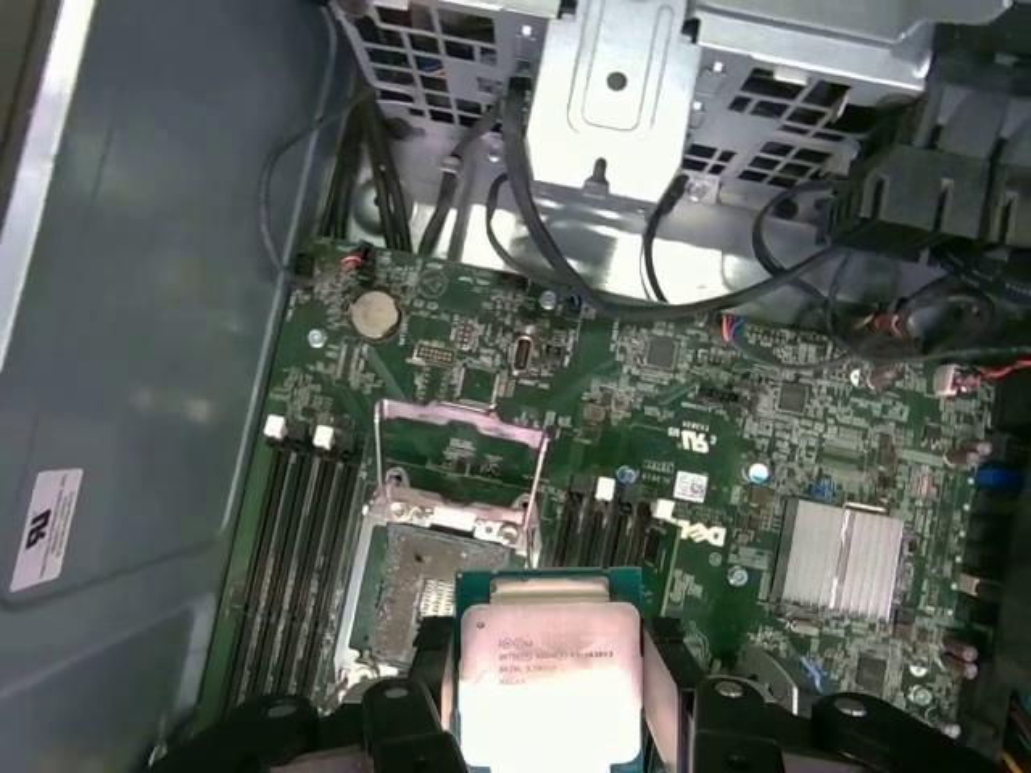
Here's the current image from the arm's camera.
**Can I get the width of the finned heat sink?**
46mm

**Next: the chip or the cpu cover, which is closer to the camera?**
the chip

